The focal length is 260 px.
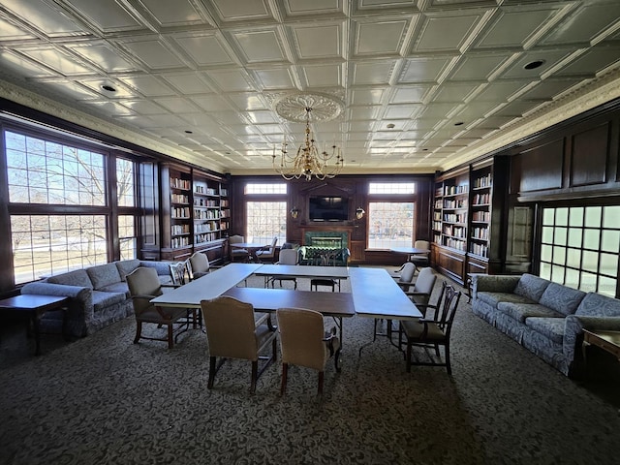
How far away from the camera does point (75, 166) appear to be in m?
4.58

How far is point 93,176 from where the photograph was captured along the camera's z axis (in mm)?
4934

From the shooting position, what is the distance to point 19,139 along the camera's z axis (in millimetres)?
3715

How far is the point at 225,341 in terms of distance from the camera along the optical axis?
2.49m

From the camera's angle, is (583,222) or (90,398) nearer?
(90,398)

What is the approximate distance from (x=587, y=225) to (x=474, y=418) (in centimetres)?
338

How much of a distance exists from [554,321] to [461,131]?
332cm

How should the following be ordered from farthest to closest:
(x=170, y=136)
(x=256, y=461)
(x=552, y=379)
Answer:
(x=170, y=136)
(x=552, y=379)
(x=256, y=461)

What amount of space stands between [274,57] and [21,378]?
13.4ft

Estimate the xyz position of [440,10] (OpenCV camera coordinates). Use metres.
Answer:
(0.97, -1.66, 1.97)

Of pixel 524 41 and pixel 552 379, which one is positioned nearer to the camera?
pixel 524 41

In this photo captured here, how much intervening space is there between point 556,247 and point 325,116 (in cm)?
426

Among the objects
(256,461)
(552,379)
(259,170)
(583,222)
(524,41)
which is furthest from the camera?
(259,170)

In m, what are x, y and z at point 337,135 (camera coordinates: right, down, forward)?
(0.53, -1.85, 5.03)

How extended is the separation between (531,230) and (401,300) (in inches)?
144

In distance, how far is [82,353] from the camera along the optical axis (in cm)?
317

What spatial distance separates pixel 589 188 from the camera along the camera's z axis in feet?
10.6

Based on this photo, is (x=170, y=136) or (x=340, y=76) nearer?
(x=340, y=76)

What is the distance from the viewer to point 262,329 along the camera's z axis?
9.39 feet

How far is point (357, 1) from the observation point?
191 centimetres

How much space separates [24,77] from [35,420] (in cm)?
358

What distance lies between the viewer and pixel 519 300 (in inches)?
155

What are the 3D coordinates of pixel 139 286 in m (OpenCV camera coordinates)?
(-2.23, 0.70, 3.46)
